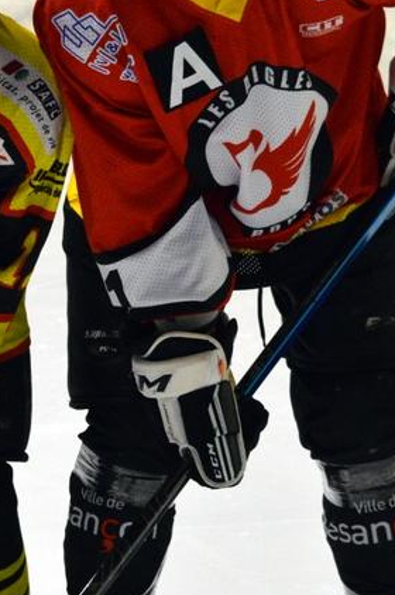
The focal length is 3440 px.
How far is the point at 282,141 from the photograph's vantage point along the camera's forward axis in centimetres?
310

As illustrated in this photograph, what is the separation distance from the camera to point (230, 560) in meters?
4.14

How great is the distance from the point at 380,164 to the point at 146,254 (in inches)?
14.8

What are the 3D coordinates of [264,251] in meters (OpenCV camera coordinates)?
(0.07, -0.04, 3.35)

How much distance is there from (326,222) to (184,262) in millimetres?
250

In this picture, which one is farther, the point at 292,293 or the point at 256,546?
the point at 256,546

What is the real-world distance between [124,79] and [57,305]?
8.21 ft

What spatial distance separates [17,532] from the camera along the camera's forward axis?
3.36 metres

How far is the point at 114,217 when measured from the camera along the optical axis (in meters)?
3.14

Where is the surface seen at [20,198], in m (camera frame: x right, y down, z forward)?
(-0.16, -0.09, 3.13)

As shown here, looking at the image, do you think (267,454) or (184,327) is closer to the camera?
(184,327)

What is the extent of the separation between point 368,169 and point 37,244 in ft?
1.19

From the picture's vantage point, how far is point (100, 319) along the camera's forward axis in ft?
11.0

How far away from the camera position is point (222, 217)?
3.26 m

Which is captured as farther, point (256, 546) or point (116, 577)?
point (256, 546)

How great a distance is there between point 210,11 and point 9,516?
60cm

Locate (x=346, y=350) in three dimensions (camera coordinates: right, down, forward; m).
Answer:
(0.14, 0.05, 3.30)

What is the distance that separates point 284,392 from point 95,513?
1658 mm

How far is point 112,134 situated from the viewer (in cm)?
312

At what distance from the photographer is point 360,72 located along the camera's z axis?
3.24m

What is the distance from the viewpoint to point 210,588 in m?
4.03
